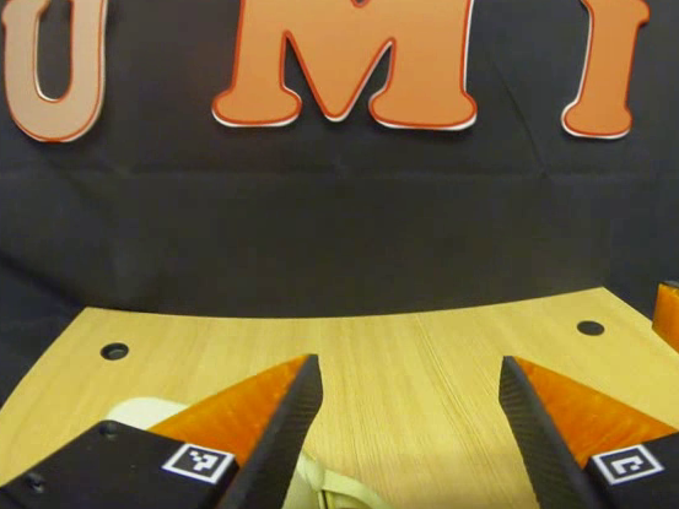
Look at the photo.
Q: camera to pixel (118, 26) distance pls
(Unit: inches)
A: about 16 in
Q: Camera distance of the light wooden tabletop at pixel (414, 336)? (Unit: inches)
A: about 27 in
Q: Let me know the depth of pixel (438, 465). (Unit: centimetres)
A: about 43 cm
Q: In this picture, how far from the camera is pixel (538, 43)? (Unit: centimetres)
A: about 44 cm
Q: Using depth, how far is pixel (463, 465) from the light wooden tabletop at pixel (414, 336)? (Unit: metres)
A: about 0.29 m
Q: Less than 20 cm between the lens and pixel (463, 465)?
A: nope
